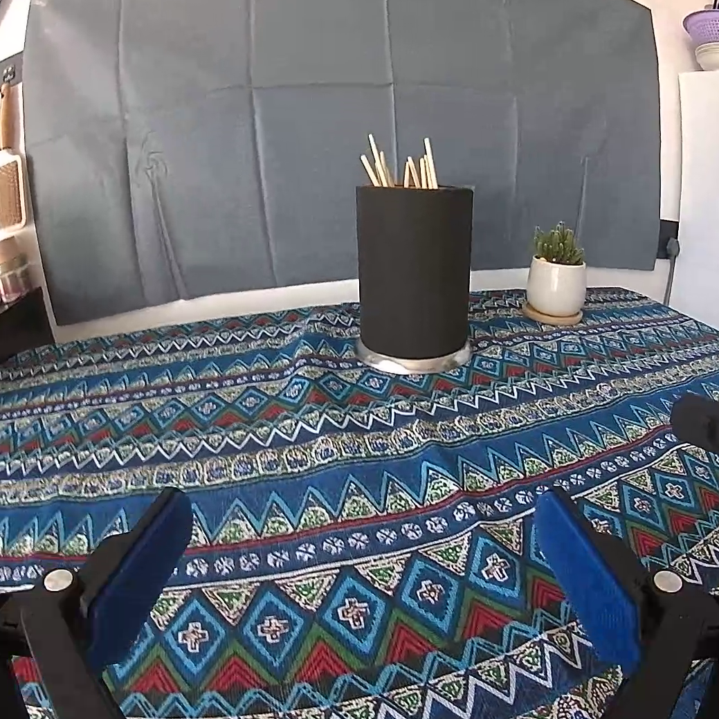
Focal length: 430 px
I'm about to grab the black cylindrical utensil holder. How wide is it? Answer in mm. Answer: 100 mm
Can you tell me whether the black cylindrical utensil holder or the small potted succulent is closer to the camera? Answer: the black cylindrical utensil holder
